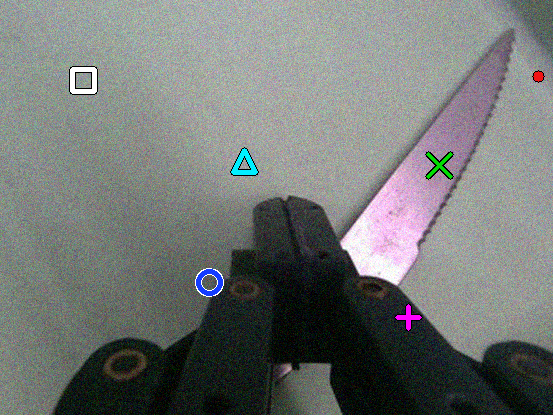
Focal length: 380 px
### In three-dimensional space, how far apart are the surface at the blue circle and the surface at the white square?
around 7.4 cm

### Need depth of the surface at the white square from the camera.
around 11.3 cm

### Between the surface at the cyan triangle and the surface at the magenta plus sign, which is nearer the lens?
the surface at the magenta plus sign

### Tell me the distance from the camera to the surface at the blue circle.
around 11.0 cm

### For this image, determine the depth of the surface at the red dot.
around 11.5 cm

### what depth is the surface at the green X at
around 11.4 cm

